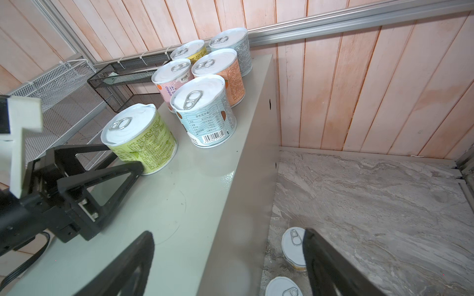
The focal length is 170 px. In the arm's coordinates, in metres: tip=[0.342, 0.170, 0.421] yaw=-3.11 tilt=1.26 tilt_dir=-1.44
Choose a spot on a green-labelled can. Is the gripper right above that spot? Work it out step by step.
Green-labelled can: pixel (138, 138)
Going straight down, the gripper lands: below the image
Gap right in the image ≈ -0.107 m
Gap up in the image ≈ 0.115 m
Image right, in the arm's axes = (cos(yaw), sin(yaw)) = (cos(-3.11), sin(-3.11)) = (-1.000, -0.032)
Image up, in the arm's axes = (-sin(yaw), cos(yaw)) = (0.032, -1.000)
Move = gap right × image right + gap up × image up = -0.107 × (-1.000, -0.032) + 0.115 × (0.032, -1.000) = (0.111, -0.112) m
Target = tip + move = (0.342, 0.170) + (0.111, -0.112) = (0.453, 0.058) m
Distance to move = √(0.111² + (-0.112)²) = 0.158 m
Lined up (within 0.02 m)? 0.158 ≥ 0.02, so no
